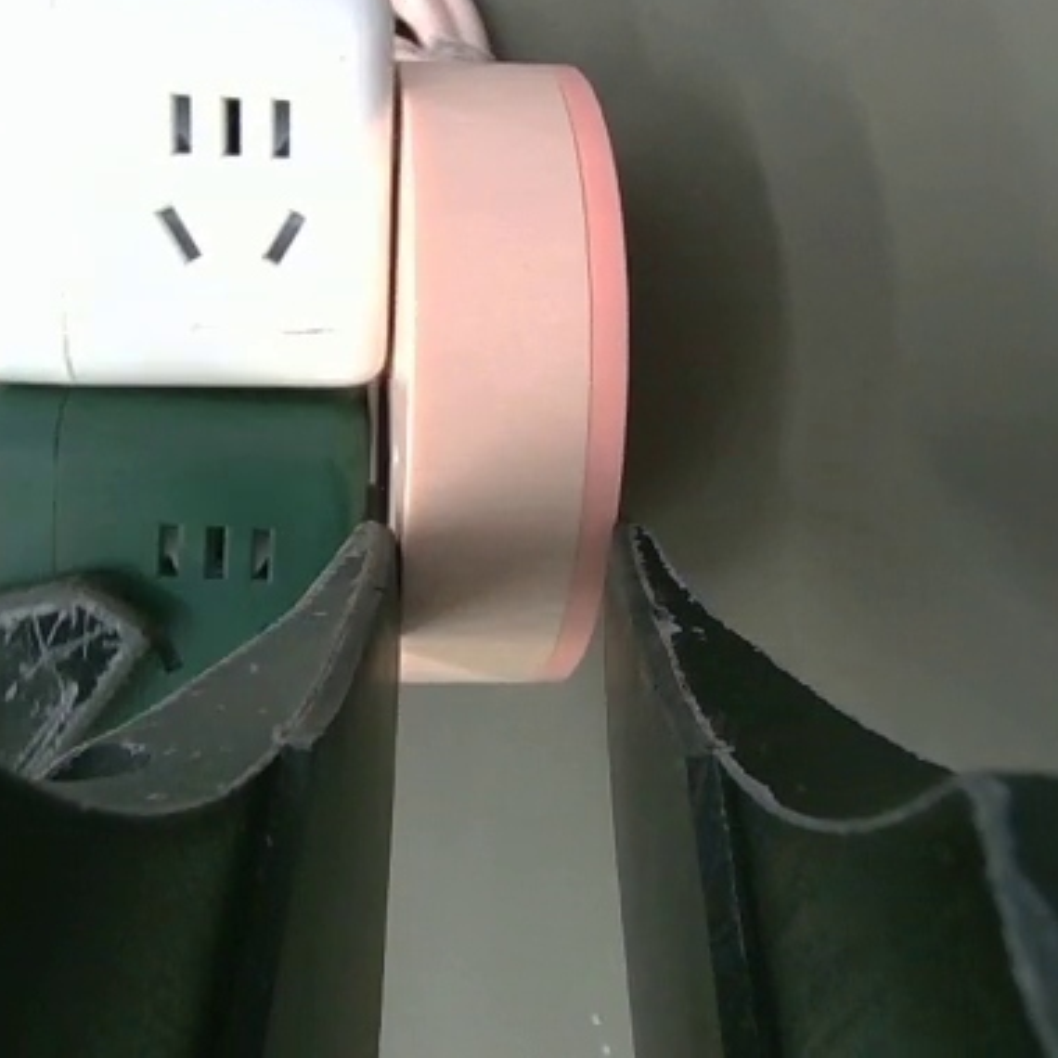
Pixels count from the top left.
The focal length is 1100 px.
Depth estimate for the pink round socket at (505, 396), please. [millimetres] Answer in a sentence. In this image, the depth of the pink round socket at (505, 396) is roughly 140 millimetres.
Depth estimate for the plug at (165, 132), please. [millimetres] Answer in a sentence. In this image, the depth of the plug at (165, 132) is roughly 142 millimetres.
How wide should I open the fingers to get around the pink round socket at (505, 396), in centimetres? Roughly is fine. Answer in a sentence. The pink round socket at (505, 396) is roughly 3 centimetres across.
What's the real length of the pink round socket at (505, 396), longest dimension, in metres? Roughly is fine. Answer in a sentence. The longest measurement of the pink round socket at (505, 396) is around 0.09 metres.
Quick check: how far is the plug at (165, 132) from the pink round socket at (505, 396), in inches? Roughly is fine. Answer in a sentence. The Euclidean distance from the plug at (165, 132) to the pink round socket at (505, 396) measures 2 inches.
